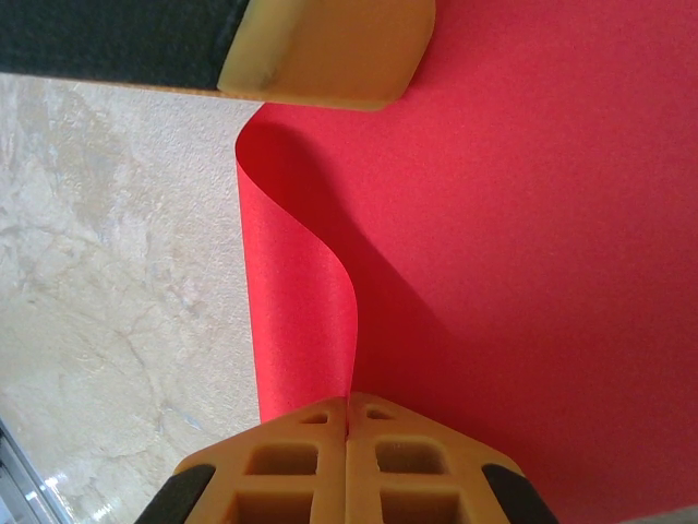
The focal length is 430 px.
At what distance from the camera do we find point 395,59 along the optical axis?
62 millimetres

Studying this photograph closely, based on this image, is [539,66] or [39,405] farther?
[39,405]

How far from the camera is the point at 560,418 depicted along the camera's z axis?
7.3cm

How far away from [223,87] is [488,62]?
0.044 meters

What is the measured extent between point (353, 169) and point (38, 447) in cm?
25.3

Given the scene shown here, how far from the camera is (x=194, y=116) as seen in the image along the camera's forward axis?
0.109m

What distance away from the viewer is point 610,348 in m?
0.067

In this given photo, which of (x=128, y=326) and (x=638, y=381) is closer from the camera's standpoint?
(x=638, y=381)

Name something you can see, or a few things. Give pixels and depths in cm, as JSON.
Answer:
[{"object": "paper", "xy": [524, 274], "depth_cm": 7.1}]

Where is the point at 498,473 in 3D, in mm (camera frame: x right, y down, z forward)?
(22, 31, 61)

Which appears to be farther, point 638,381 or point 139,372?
point 139,372

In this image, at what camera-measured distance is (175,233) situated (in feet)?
0.405

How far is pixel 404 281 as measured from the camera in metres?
0.083

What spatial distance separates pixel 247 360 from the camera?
0.386ft

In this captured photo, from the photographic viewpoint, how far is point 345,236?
8.8 cm

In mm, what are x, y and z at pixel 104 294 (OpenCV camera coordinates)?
(-88, 13, 154)

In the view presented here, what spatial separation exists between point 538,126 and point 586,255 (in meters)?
0.021
